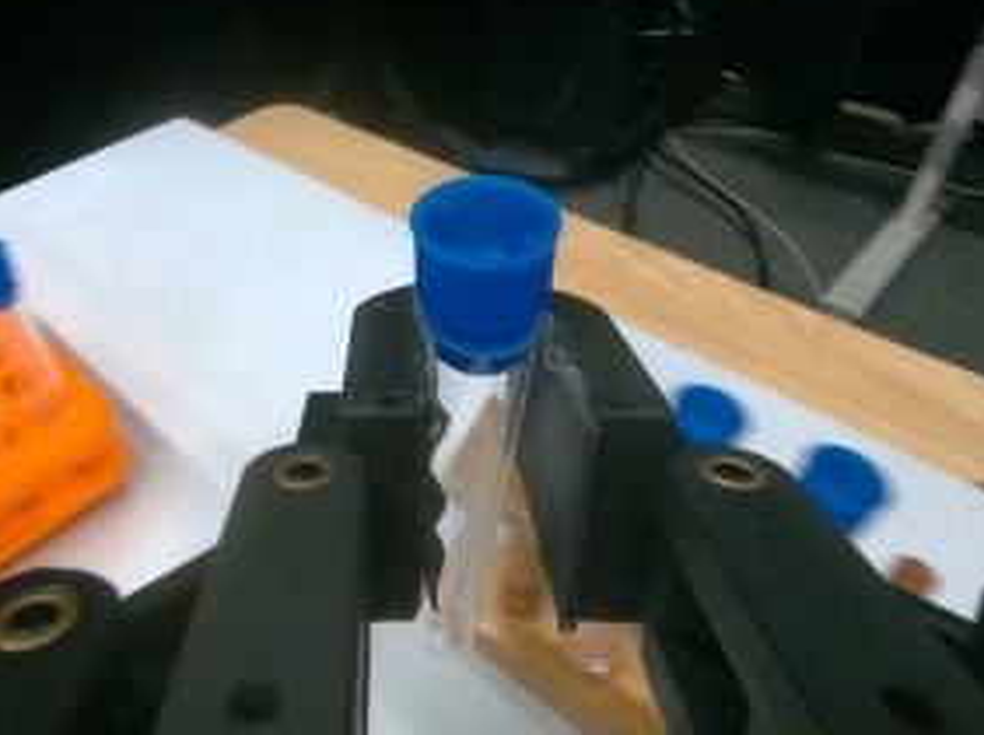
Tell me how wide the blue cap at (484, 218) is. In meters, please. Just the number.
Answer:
0.012
